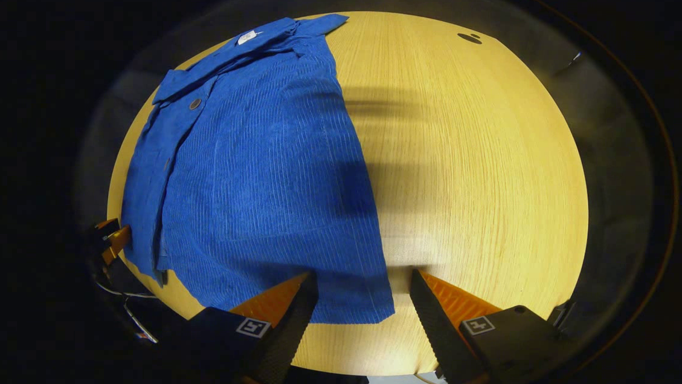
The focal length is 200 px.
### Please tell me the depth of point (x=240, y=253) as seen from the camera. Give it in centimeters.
13.7 cm.

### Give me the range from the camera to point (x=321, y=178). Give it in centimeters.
14.4 cm.

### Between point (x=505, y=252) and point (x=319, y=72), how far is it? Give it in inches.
10.6 in.

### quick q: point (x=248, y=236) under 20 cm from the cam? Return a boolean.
True

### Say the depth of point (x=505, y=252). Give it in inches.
4.4 in.

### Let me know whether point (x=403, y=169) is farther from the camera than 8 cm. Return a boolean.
True

